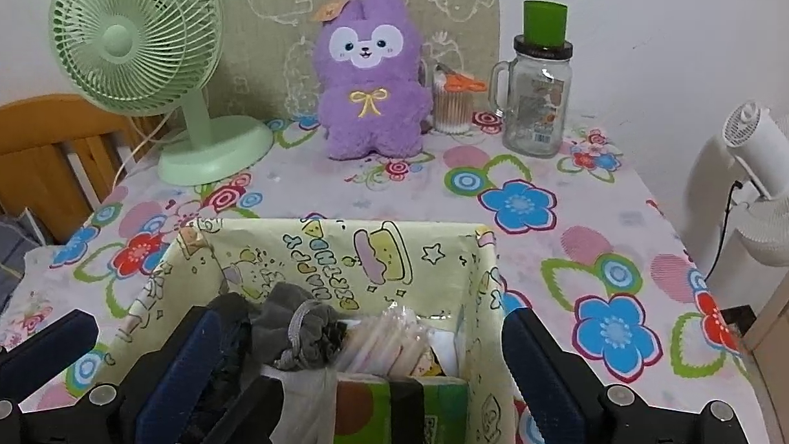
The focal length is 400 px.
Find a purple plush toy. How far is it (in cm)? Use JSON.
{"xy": [370, 78], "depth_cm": 45.1}
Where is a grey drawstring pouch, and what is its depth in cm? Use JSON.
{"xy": [292, 324], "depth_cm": 21.9}
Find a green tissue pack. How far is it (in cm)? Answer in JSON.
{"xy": [403, 421], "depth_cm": 16.6}
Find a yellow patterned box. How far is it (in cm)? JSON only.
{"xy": [486, 279], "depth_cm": 19.4}
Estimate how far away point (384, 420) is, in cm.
16.4
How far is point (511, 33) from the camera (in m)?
0.506
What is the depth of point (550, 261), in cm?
32.1
